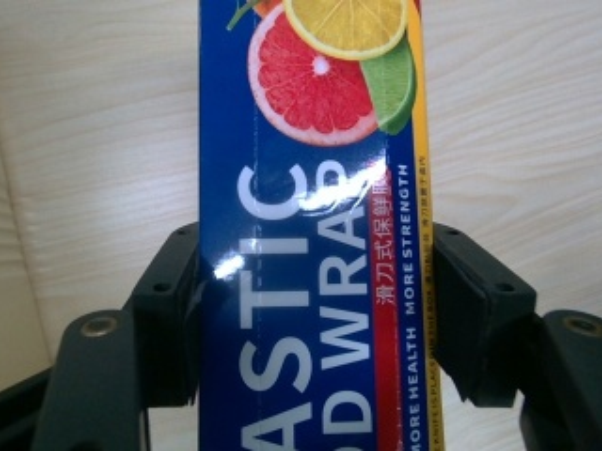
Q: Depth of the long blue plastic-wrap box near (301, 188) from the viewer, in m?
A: 0.089 metres
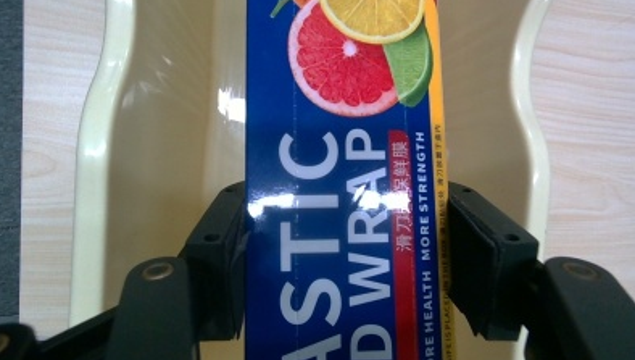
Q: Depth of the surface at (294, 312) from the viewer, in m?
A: 0.083 metres
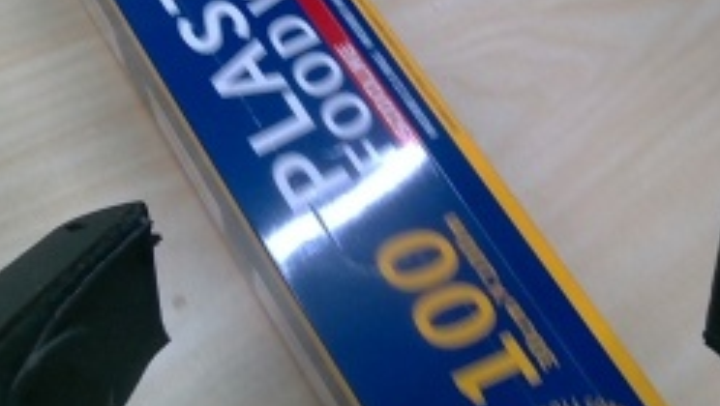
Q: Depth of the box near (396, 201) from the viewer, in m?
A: 0.128 metres
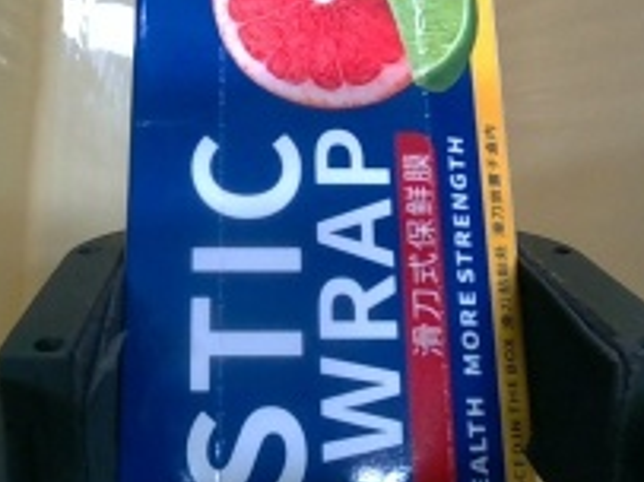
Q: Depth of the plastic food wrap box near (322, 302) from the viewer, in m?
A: 0.089 metres
